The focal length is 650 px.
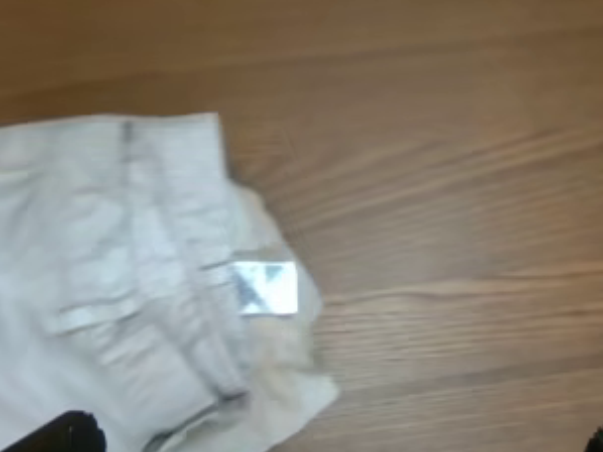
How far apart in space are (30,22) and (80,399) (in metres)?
0.355

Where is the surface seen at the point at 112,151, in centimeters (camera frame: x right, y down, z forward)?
(-11.1, -4.4, 38.8)

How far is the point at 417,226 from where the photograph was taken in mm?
519

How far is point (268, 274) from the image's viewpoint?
45.7cm

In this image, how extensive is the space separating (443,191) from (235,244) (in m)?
0.181

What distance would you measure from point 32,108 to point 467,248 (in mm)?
375

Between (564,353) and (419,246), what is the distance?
141mm

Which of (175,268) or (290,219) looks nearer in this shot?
(175,268)

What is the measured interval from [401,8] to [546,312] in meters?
0.296

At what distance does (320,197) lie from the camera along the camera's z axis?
52.6cm

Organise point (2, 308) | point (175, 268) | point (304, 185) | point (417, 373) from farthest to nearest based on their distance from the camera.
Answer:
point (304, 185) → point (417, 373) → point (175, 268) → point (2, 308)

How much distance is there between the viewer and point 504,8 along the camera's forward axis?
0.580 metres

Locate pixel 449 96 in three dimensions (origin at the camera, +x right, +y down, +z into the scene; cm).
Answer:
(13.0, -11.3, 55.3)

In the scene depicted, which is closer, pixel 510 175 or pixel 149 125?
pixel 149 125

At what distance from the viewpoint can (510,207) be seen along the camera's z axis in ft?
1.722

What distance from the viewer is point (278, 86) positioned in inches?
21.84

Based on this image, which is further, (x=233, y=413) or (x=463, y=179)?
(x=463, y=179)

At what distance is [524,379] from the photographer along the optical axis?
1.592ft

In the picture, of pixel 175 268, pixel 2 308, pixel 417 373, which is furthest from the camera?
pixel 417 373

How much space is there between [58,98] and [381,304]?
1.038 feet

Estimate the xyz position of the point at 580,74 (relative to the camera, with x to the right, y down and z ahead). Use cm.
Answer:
(25.2, -13.7, 56.1)

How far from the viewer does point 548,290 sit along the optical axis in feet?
1.657

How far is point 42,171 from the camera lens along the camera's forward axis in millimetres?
385
